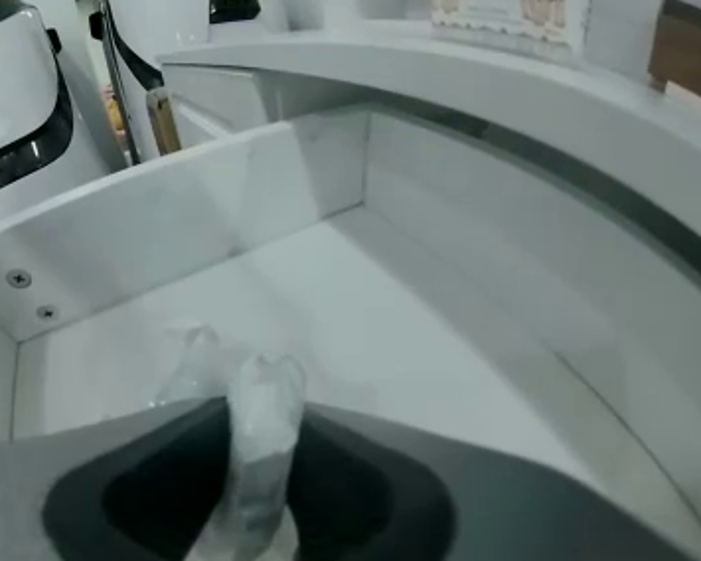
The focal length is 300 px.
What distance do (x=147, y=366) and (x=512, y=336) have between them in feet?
0.659

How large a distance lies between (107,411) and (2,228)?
11.4 centimetres

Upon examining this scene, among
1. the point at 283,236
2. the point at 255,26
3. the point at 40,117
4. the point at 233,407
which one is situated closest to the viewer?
the point at 233,407

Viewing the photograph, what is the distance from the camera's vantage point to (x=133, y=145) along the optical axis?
2.749 ft

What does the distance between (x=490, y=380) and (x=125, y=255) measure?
21.1cm

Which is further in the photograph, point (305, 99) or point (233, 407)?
point (305, 99)

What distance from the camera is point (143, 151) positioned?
78.4cm

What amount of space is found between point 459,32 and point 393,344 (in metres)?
0.151

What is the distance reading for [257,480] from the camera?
0.287 ft

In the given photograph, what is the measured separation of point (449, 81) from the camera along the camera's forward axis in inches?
3.15

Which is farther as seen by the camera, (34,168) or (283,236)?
(34,168)

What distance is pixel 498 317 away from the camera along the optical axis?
17.7 cm

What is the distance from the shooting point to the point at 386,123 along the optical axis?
18.9 cm

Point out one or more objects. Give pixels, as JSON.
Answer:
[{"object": "crumpled clear wrapper", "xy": [261, 415]}]

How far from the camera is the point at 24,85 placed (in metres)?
0.335

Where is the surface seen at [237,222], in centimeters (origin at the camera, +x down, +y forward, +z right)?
(-3.8, 18.0, -7.2)

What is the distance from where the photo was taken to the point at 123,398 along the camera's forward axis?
11.8 centimetres

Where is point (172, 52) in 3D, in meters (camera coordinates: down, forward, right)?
(-0.291, 0.266, -0.203)
